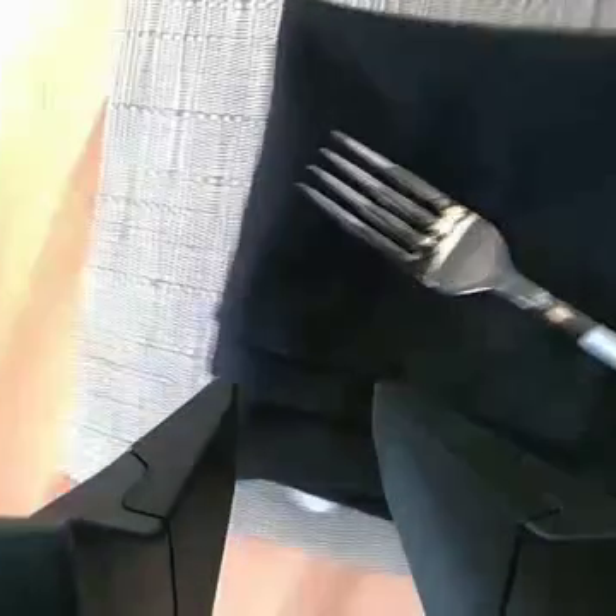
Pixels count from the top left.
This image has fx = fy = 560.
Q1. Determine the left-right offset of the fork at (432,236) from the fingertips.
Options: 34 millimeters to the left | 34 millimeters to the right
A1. 34 millimeters to the right

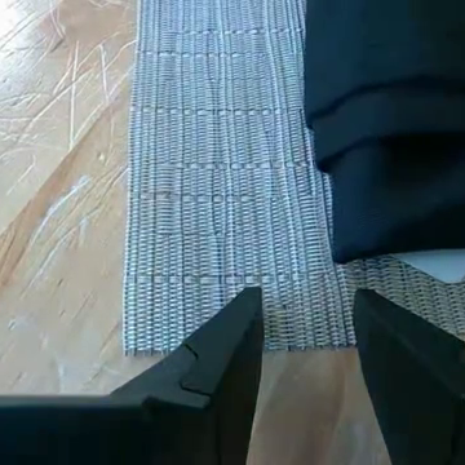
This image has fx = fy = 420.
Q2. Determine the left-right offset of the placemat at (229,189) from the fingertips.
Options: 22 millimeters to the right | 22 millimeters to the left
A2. 22 millimeters to the left

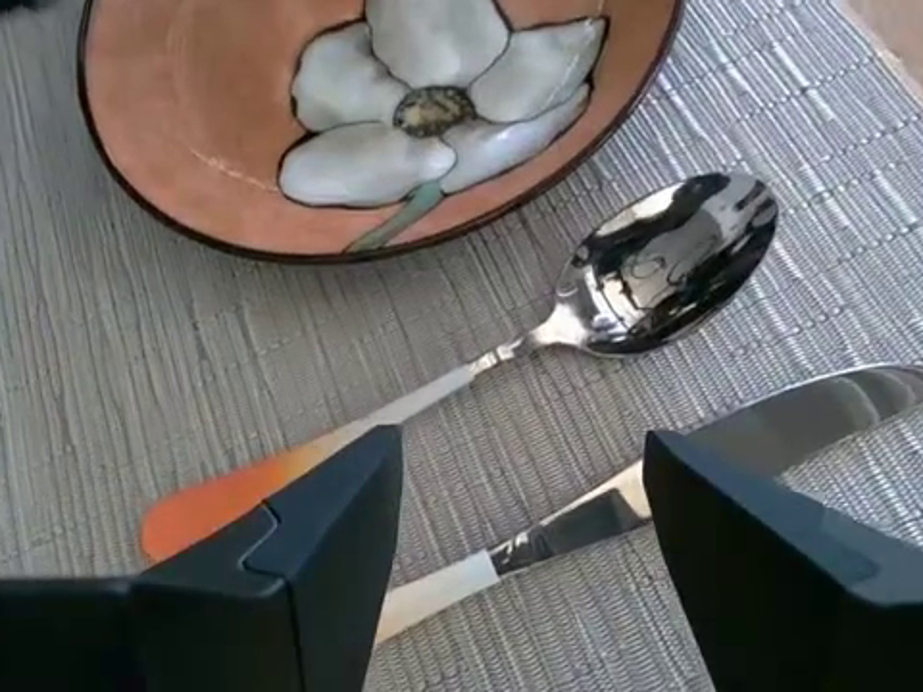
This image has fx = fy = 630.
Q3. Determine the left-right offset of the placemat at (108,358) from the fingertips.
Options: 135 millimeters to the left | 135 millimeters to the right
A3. 135 millimeters to the left

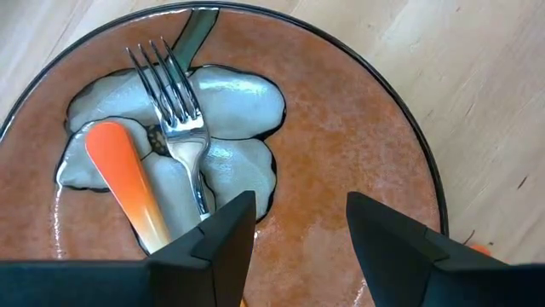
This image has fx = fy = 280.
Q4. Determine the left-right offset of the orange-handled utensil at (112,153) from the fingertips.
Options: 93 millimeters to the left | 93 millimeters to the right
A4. 93 millimeters to the left

